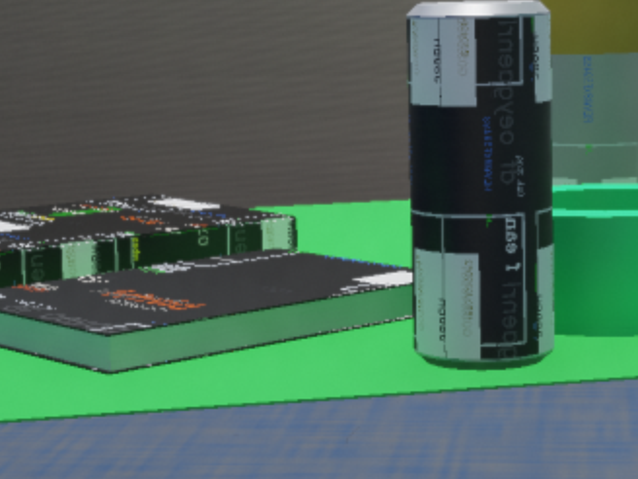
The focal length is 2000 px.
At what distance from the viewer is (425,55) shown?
725 millimetres

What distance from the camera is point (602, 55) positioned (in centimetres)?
94.4

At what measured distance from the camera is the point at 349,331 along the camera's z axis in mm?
818

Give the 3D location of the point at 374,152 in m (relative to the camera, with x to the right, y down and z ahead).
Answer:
(0.041, -0.063, 1.459)

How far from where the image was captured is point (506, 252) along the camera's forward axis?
72.6 cm

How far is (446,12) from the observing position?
2.355ft

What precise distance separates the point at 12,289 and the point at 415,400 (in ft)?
0.756

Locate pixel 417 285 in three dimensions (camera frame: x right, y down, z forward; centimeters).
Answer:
(3.7, 1.7, 74.5)

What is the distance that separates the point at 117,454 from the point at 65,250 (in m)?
0.319

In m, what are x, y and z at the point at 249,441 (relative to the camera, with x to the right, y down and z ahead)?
(-0.022, 0.065, 0.642)

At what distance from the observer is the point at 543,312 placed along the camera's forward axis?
0.739 m

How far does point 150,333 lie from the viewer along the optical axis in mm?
758

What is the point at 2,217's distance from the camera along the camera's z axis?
3.419 ft

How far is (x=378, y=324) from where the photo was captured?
0.831m
